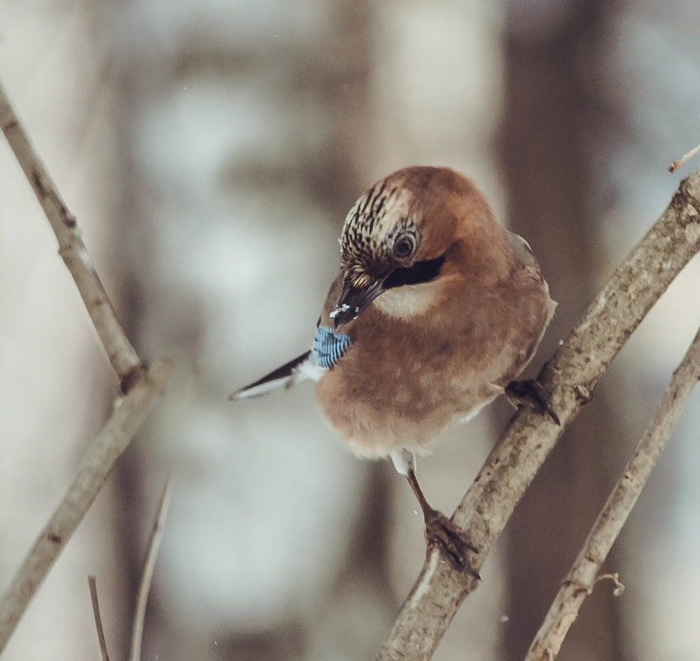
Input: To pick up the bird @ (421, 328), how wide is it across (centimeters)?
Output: 11.3 cm
